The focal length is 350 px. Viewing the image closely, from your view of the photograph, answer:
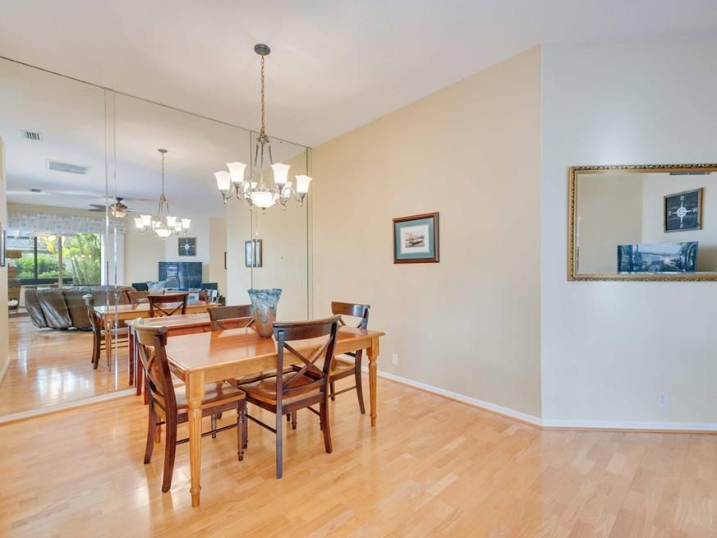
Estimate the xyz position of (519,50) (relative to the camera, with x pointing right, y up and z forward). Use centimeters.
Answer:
(126, 173, 283)

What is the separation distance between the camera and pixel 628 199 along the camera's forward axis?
2.76 meters

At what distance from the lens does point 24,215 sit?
10.1 feet

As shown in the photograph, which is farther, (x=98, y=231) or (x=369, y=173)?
(x=369, y=173)

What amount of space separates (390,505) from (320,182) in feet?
12.9

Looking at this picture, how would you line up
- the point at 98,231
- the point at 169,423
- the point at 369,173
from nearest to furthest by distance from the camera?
1. the point at 169,423
2. the point at 98,231
3. the point at 369,173

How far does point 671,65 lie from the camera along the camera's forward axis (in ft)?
8.92

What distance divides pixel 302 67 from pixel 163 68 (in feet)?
3.86

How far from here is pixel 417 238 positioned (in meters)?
3.61

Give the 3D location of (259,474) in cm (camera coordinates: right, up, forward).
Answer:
(-60, -123, 205)

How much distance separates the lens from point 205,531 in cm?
159

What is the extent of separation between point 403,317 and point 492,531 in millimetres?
2239

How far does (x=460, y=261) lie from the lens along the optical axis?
3286 millimetres

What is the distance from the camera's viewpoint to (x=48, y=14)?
2240 millimetres

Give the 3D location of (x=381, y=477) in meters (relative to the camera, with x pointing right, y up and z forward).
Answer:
(0.13, -1.23, 2.05)

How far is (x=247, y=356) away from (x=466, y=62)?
2.88 meters

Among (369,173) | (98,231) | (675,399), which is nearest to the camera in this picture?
(675,399)

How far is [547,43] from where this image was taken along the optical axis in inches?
108

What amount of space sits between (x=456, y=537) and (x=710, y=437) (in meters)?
2.33

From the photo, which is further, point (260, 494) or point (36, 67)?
point (36, 67)

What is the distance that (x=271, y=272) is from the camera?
4951 mm

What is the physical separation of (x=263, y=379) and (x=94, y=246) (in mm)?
2362

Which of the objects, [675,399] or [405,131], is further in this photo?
[405,131]
